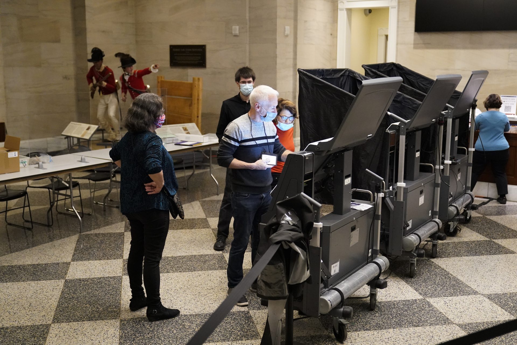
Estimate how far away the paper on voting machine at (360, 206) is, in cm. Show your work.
Opposite edges: (350, 203), (372, 206)
Real span ≈ 15.6 cm
Span in the image = √((372 − 350)² + (206 − 203)²) = 22 px
Focal length ≈ 530 px
Distance from the camera = focal length × real span / span in the image = 530 × 15.6 / 22 = 375.8 cm
